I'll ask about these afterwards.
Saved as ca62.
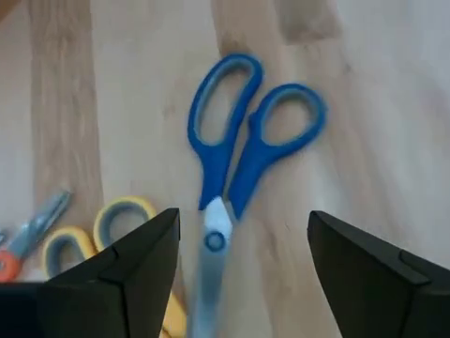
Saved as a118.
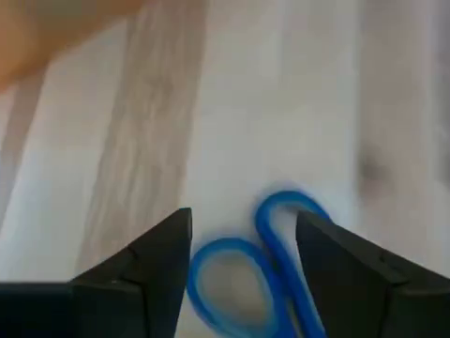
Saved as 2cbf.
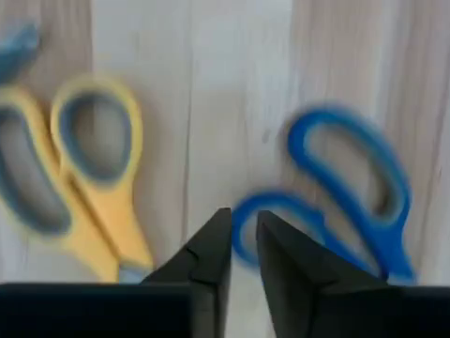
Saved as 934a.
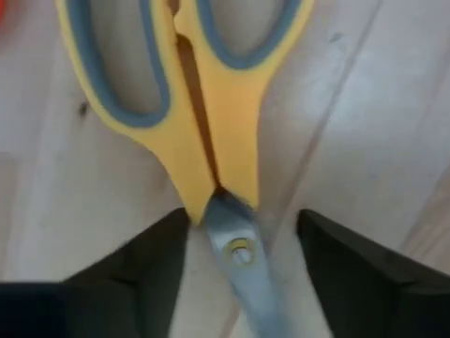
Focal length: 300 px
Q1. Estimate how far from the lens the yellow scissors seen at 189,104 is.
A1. ~7.9cm

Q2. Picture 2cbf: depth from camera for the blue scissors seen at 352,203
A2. ~13.9cm

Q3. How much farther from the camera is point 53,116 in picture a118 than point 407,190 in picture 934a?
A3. 8.0cm

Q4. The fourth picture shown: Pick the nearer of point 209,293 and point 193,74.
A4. Point 193,74

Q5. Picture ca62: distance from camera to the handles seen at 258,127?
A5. ~18.6cm

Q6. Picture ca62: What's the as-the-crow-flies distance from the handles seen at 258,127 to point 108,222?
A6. ~10.8cm

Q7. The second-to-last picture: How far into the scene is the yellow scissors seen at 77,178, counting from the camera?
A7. ~13.6cm

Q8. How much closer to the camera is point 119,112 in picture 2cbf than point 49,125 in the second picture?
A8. 2.6cm

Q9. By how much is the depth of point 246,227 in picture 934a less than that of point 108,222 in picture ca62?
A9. 9.1cm

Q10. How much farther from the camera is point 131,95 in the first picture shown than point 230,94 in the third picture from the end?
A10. 3.8cm

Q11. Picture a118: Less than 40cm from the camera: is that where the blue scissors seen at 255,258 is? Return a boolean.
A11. True

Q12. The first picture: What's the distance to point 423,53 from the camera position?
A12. ~19.9cm

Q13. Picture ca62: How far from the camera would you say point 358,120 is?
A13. ~19.1cm

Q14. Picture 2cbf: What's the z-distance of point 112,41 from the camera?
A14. ~13.4cm

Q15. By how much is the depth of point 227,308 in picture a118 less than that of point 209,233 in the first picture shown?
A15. 3.4cm

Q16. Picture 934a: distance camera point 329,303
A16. ~8.4cm

